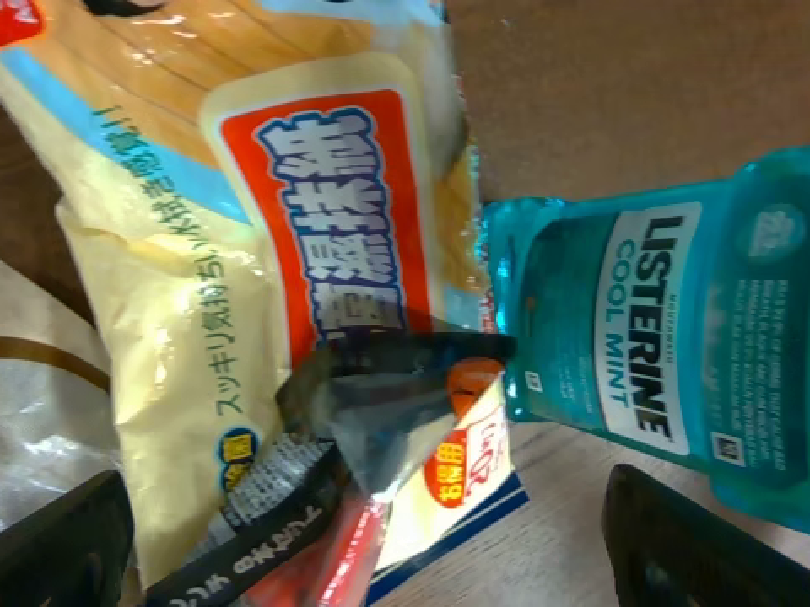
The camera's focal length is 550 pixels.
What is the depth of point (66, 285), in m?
0.163
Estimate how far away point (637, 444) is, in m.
0.137
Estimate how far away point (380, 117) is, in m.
0.120
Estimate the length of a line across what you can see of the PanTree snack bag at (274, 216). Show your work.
Actual size ≈ 10.4 cm
Edge pixels: (84, 281), (471, 150)
Size in pixels = √((471 − 84)² + (281 − 150)²) = 409 px
